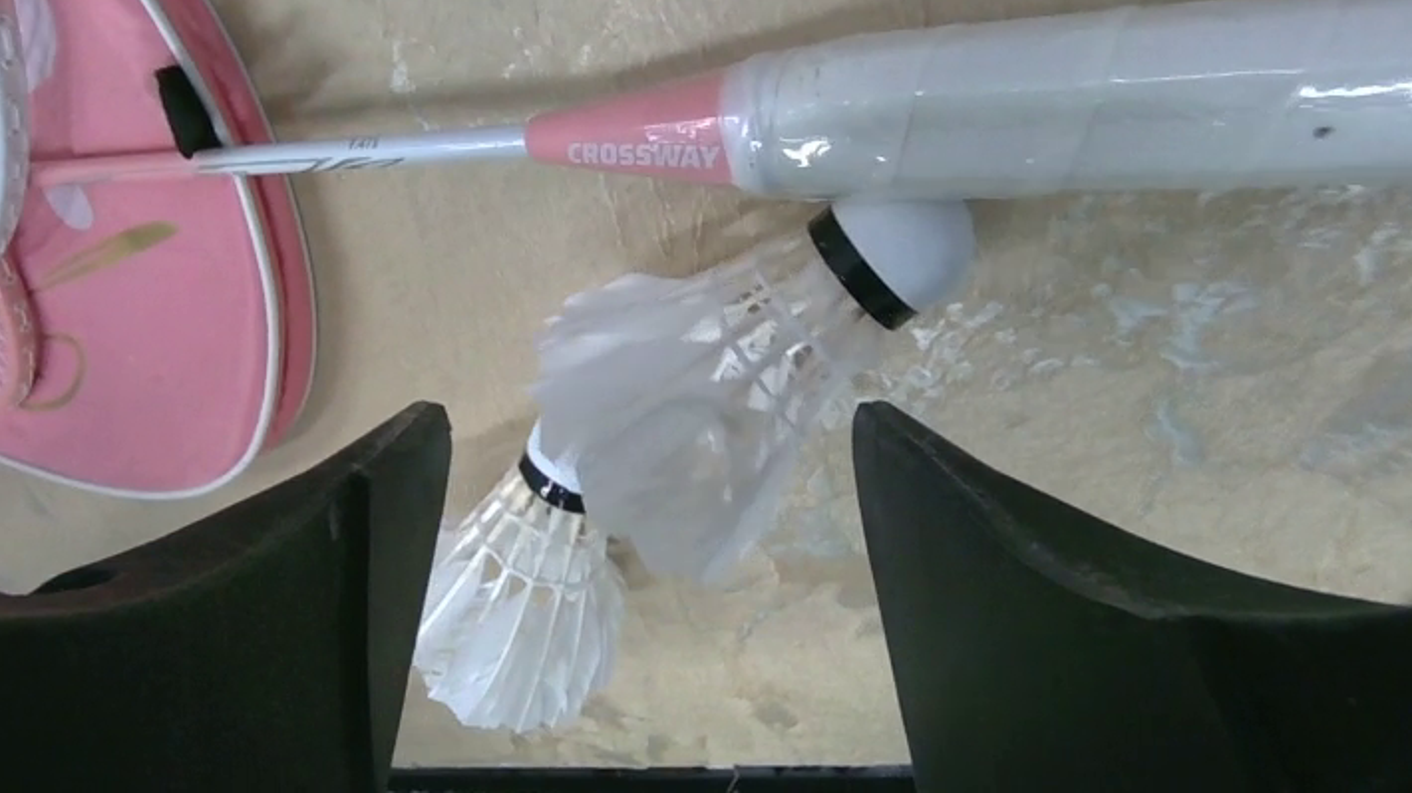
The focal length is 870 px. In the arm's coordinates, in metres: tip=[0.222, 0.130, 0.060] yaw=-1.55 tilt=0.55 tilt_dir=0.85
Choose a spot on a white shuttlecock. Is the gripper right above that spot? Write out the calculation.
White shuttlecock: pixel (794, 330)
Spot straight below the gripper: (753, 284)
Error right in the picture ~ 0.018 m
Error up in the picture ~ 0.010 m (measured in the arm's xy plane; from this camera angle, the point appears below the landing spot)
Picture right, in the arm's axes = (cos(yaw), sin(yaw)) = (cos(-1.55), sin(-1.55)) = (0.021, -1.000)
Picture up, in the arm's axes = (-sin(yaw), cos(yaw)) = (1.000, 0.021)
Move = error right * picture right + error up * picture up = 0.018 * (0.021, -1.000) + 0.010 * (1.000, 0.021) = (0.010, -0.018) m
Target = tip + move = (0.222, 0.130) + (0.010, -0.018) = (0.232, 0.112) m
Distance to move = sqrt(0.010**2 + (-0.018)**2) = 0.021 m
Lined up (within 0.02 m)? 0.021 >= 0.02, so no
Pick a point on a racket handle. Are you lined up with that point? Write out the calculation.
Racket handle: pixel (1303, 88)
Spot straight below the gripper: (753, 284)
Error right in the picture ~ 0.082 m
Error up in the picture ~ 0.060 m
Picture right, in the arm's axes = (cos(yaw), sin(yaw)) = (cos(-1.55), sin(-1.55)) = (0.021, -1.000)
Picture up, in the arm's axes = (-sin(yaw), cos(yaw)) = (1.000, 0.021)
Move = error right * picture right + error up * picture up = 0.082 * (0.021, -1.000) + 0.060 * (1.000, 0.021) = (0.062, -0.081) m
Target = tip + move = (0.222, 0.130) + (0.062, -0.081) = (0.284, 0.049) m
Distance to move = sqrt(0.062**2 + (-0.081)**2) = 0.102 m
Lined up (within 0.02 m)? 0.102 >= 0.02, so no
